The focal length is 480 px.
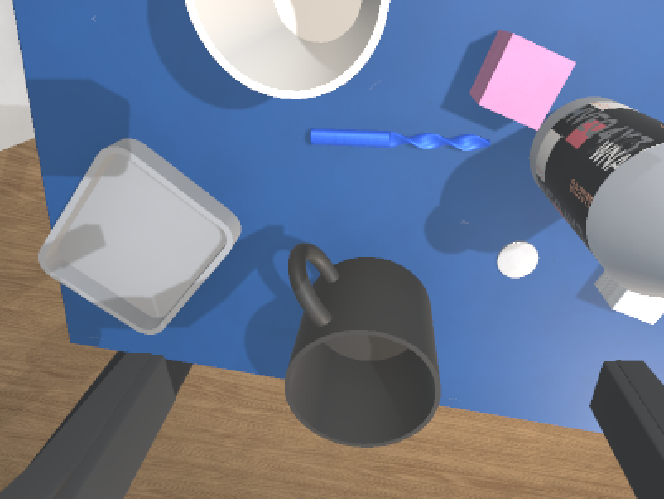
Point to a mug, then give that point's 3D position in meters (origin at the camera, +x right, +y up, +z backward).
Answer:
(361, 368), at (0.023, -0.086, -0.337)

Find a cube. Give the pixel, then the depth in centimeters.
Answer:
(520,78), 22.4 centimeters

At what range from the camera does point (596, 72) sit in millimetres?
248

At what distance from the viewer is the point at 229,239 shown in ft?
0.975

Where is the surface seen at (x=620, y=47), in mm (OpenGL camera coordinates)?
(149, 103, -242)

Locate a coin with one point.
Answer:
(517, 259)

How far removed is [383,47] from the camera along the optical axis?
0.256 m

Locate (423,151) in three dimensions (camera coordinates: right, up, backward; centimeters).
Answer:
(5.4, 5.6, -27.7)

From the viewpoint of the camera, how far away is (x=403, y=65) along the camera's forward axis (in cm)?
25.9

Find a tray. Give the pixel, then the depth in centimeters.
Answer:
(138, 237), 32.1 centimeters

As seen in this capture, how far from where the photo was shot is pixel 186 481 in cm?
153.6

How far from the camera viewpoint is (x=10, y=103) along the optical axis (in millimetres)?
715

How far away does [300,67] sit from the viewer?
21.6 cm

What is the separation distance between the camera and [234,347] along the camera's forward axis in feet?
1.172
